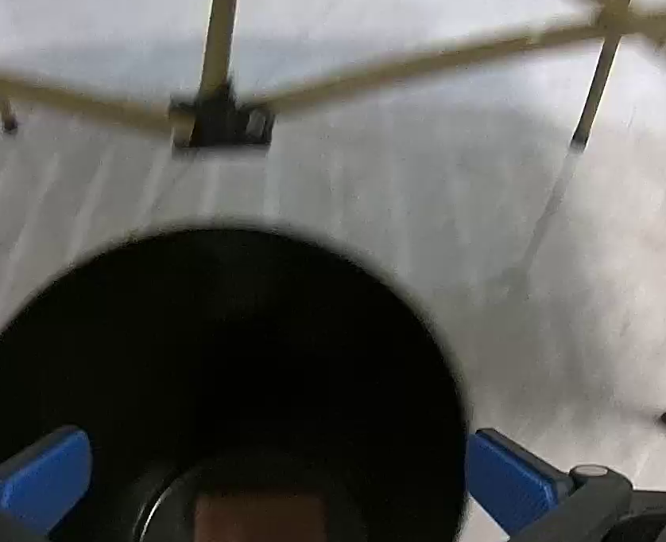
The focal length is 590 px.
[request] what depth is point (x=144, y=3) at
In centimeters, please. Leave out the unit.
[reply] 102.8
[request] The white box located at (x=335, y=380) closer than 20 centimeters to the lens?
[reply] not in the image
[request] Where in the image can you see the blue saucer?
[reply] no blue saucer in view
